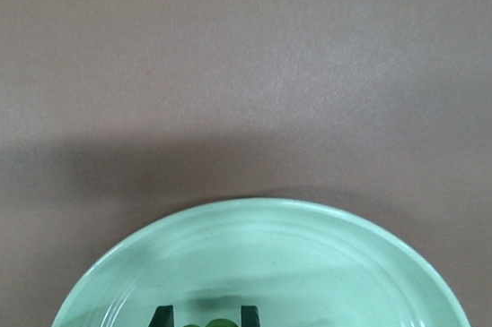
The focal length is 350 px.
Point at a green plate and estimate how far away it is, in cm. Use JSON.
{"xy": [323, 272], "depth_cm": 16.4}
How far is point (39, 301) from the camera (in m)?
0.172
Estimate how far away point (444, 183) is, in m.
0.158
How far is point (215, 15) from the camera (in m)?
0.145
